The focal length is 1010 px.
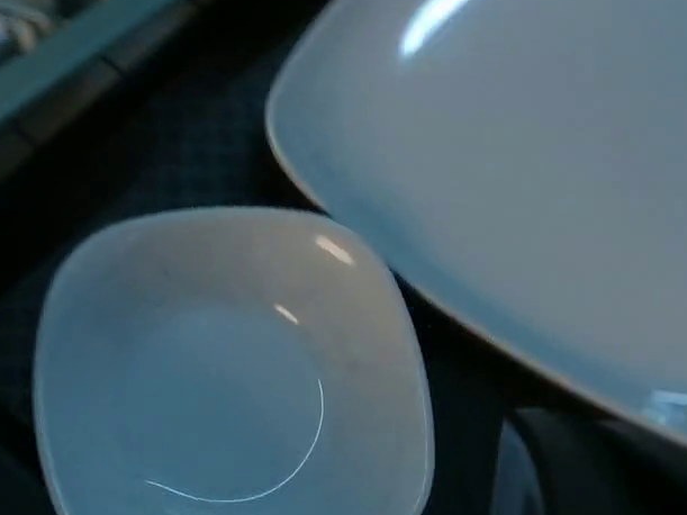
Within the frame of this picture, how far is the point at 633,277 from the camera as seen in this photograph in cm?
39.1

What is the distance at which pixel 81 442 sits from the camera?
0.304m

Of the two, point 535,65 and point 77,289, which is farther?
point 535,65

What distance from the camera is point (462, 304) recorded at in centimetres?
36.4

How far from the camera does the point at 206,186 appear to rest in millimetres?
368

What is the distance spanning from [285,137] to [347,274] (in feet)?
0.184

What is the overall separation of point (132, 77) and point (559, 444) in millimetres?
307

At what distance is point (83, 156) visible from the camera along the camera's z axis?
36.1 centimetres

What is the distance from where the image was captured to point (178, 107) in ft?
1.240

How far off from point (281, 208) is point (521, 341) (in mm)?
95

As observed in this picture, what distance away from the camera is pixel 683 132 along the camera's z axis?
0.423 m

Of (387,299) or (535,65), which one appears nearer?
(387,299)

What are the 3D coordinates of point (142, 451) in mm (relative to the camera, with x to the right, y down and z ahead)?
(-64, 62, 320)

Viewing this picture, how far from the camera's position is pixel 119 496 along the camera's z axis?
0.302 m

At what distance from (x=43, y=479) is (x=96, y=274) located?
0.067m

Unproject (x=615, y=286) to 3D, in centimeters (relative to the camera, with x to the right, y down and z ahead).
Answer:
(9.7, 1.0, 38.7)

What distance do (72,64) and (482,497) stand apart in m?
0.192

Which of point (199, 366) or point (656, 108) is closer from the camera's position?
point (199, 366)

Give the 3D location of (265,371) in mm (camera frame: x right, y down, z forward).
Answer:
(-26, 39, 344)

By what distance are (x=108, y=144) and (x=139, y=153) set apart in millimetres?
12

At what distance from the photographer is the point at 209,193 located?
14.45 inches
